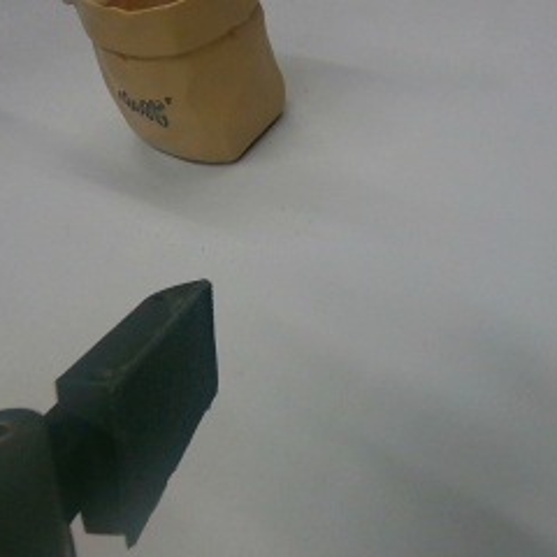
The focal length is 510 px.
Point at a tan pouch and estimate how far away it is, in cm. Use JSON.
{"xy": [191, 75], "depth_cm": 20.6}
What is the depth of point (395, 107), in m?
0.26
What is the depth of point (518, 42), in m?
0.27
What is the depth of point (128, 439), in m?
0.07
